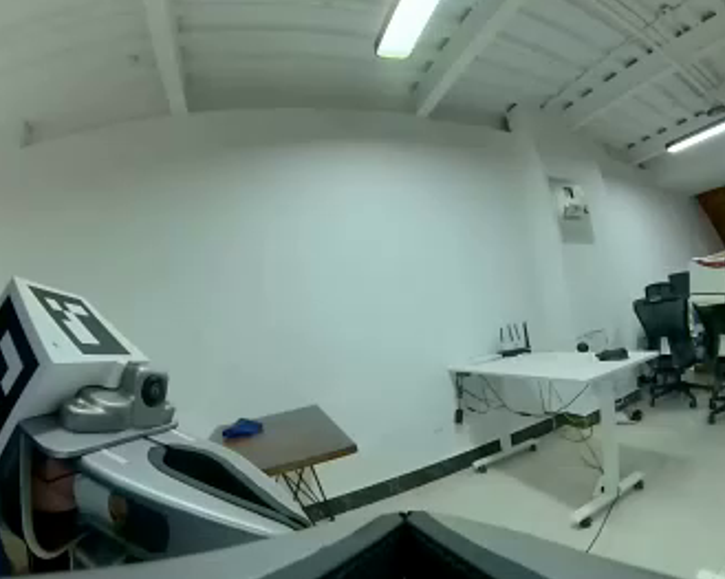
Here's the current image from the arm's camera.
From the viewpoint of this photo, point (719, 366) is 57.7 in away.
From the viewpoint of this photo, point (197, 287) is 71.5 in away.
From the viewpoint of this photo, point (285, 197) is 80.8 in away.
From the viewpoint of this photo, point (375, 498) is 71.0 in away.
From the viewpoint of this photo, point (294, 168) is 82.8 in away.
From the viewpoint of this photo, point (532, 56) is 80.9 in away.
